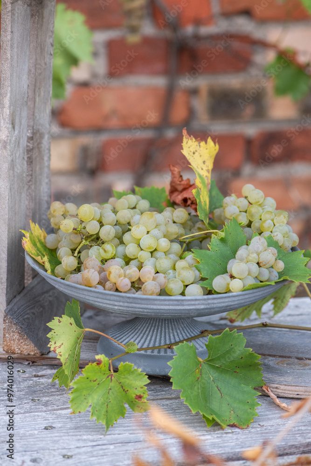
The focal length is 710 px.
Q: Is the bowl base at pixel 152,339 nearer the camera than the single brick at pixel 120,107 is? True or false?
A: True.
Q: What is the Euclidean distance between the bowl base at pixel 152,339 and the single brick at pixel 120,107 in centimeters? Tell me briefly.
A: Best guess: 67.1 cm.
Q: camera distance: the surface at 66,144 less than the surface at 38,133? True or false?
A: False.
